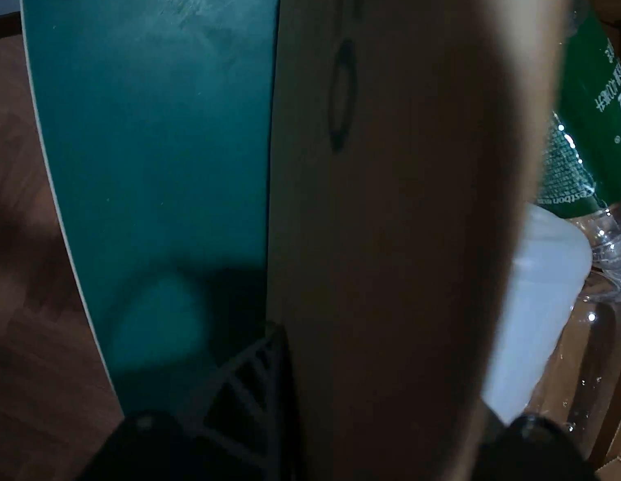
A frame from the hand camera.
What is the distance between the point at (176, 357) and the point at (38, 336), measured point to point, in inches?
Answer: about 38.1 in
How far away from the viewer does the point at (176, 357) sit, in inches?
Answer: about 8.8 in
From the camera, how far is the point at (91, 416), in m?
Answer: about 1.045 m
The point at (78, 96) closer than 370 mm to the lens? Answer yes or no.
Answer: yes
